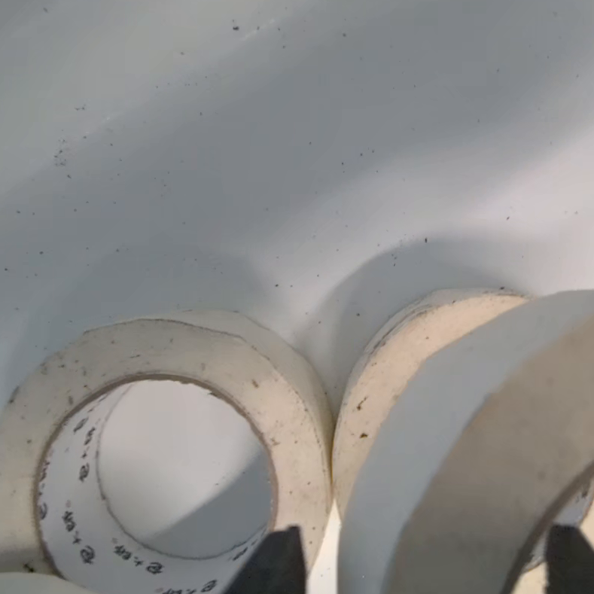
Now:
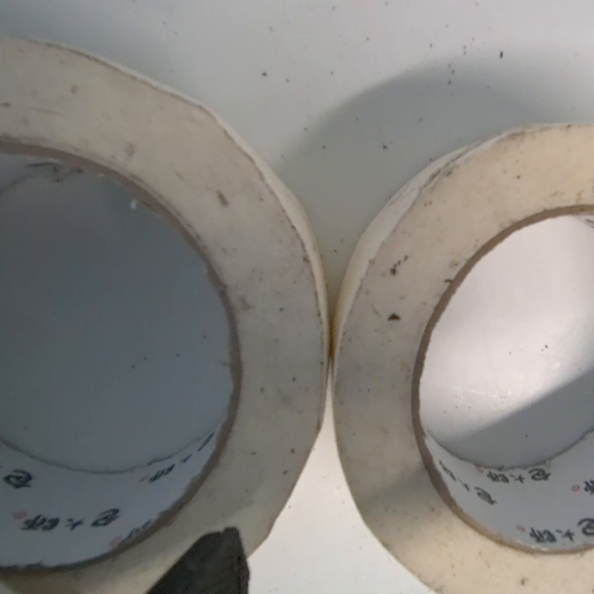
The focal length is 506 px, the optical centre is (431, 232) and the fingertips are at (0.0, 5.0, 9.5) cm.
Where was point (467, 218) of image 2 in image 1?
[399, 368]
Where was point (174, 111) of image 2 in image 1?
[223, 340]
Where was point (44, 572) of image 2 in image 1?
out of view
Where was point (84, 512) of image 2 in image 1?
[196, 584]
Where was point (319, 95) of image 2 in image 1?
[312, 290]
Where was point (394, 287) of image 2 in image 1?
[361, 417]
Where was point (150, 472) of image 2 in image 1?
[232, 554]
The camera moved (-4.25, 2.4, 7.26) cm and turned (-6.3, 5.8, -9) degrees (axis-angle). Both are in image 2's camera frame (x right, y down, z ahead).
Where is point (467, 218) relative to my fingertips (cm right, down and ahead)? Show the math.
In image 1: (399, 368)
Lens distortion: small
Without the rotation = (399, 368) rotated by (6.3, -5.8, 9) degrees = (332, 301)
Disparity in x = 332 - 467 = -135 px
Pixels from centre = 332 - 431 = -99 px
Depth = (focal length × move right - pixels from centre × move ahead) / disparity = (506 × (-4.25) - (-99) × 7.26) / (-135) = (-2150.5 - (-718.74)) / (-135) = -1431.76 / (-135) = 10.6 cm
Right of the camera = (x - centre x) × depth / focal length = (467 - 431) × 10.6 / 506 = 0.8 cm
Down from the camera = (y - centre y) × depth / focal length = (218 - 232) × 10.6 / 506 = -0.3 cm
From the fingertips = (right, down, depth) - fingertips = (0.8, -0.3, 10.6) - (0.0, 5.0, 9.5) = (0.8, -5.3, 1.1) cm
Would closing now pinch that exact spot? no
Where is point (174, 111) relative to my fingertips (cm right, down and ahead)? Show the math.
In image 1: (223, 340)
Lens distortion: small, but non-square pixels can throw off triangulation
Estimated depth ≈ 9.3 cm
Right of the camera = (x - centre x) × depth / focal length = (174 - 431) × 9.3 / 506 = -4.7 cm
Down from the camera = (y - centre y) × depth / focal length = (111 - 232) × 9.3 / 506 = -2.2 cm
From the fingertips = (right, down, depth) - fingertips = (-4.7, -2.2, 9.3) - (0.0, 5.0, 9.5) = (-4.7, -7.2, -0.2) cm
Would closing now pinch that exact spot? no
